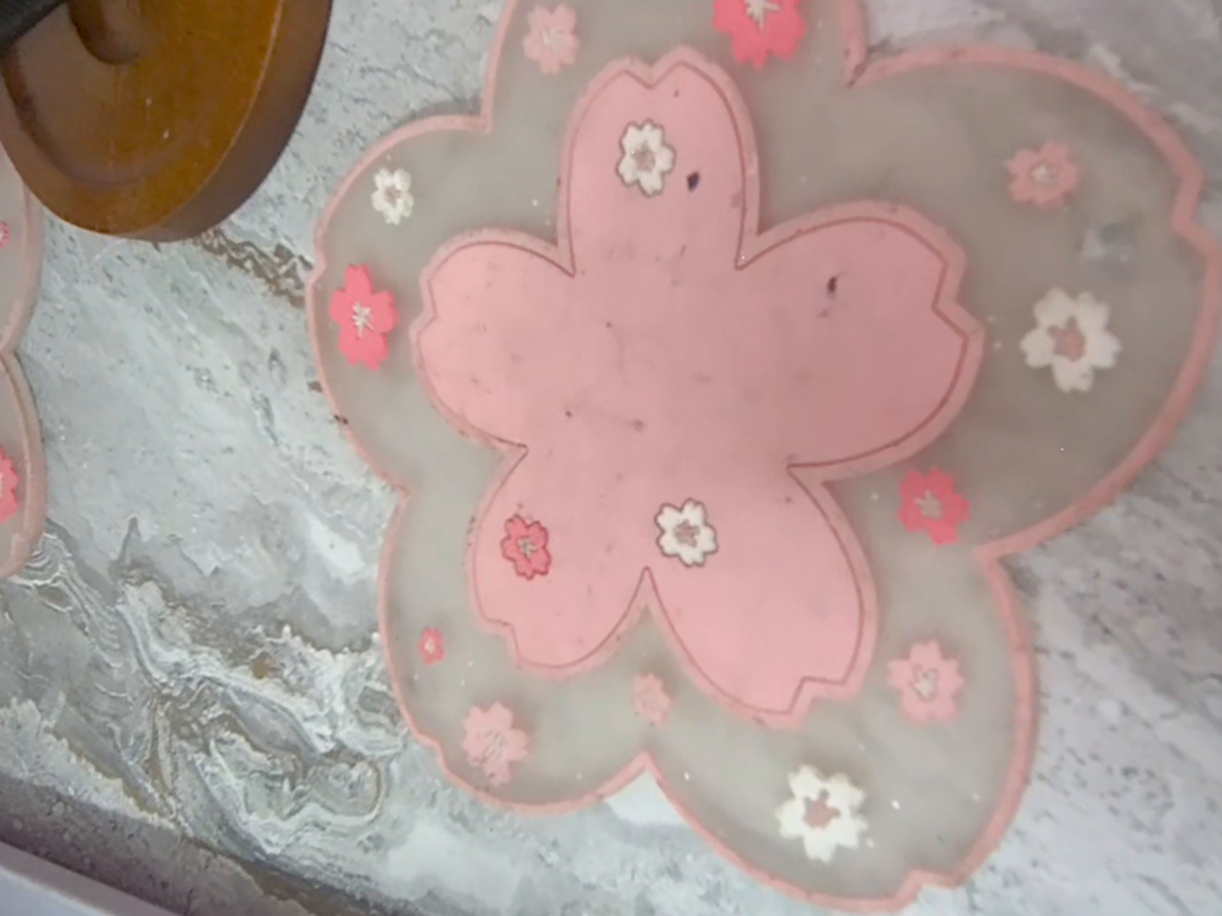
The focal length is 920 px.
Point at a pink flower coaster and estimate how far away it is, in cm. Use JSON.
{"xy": [770, 322], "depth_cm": 14.0}
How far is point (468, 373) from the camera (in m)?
0.168
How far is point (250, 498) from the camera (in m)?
0.202
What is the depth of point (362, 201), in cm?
17.8
